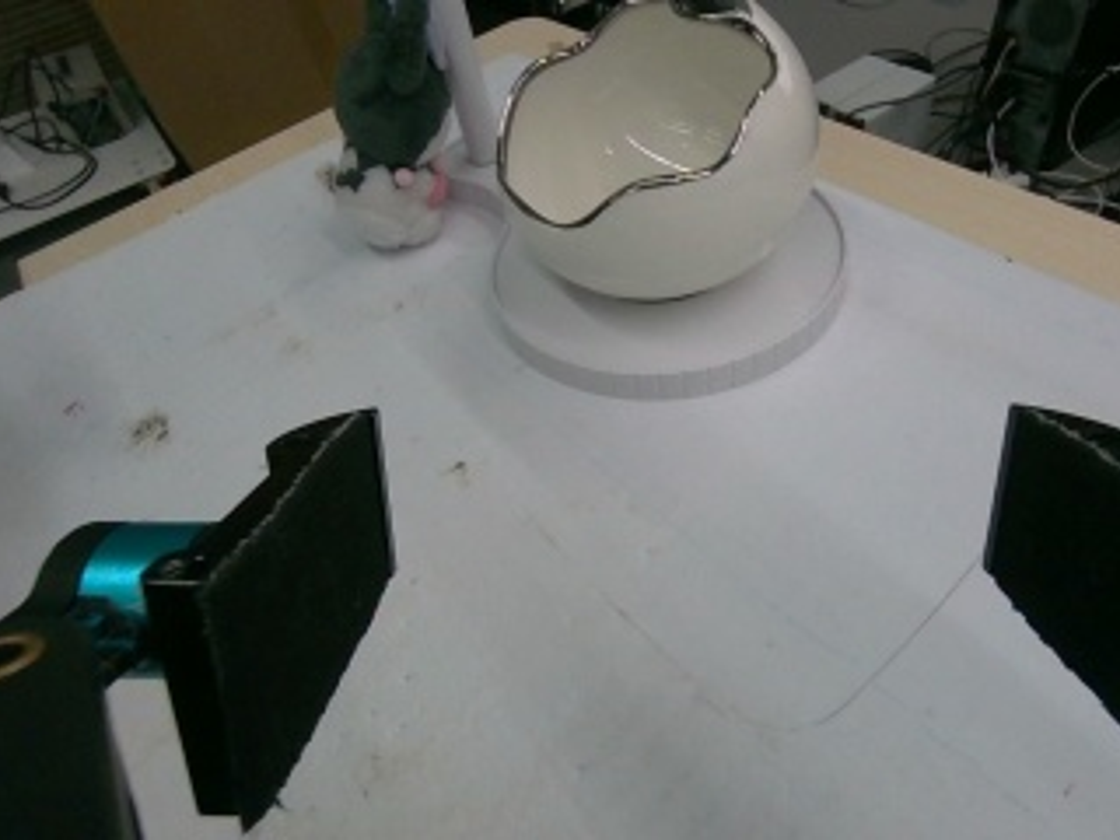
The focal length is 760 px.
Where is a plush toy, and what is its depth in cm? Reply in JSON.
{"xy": [390, 183], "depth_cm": 38.4}
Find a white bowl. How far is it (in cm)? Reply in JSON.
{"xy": [663, 120], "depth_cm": 35.6}
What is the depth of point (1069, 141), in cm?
141.4
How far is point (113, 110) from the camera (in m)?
1.842
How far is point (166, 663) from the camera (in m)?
0.065
